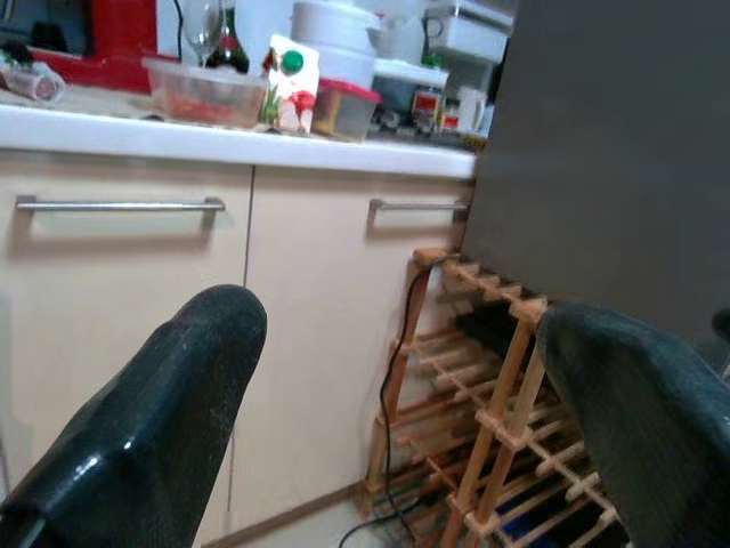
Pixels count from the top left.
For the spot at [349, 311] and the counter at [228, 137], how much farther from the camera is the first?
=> 10.0 in
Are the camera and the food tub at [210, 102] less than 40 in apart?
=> Yes
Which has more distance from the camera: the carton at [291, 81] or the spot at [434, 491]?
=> The spot at [434, 491]
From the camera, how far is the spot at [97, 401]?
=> 2.4 in
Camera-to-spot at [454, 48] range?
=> 40.5 in
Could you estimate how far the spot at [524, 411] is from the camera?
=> 26.4 in
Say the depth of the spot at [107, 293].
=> 22.0 in
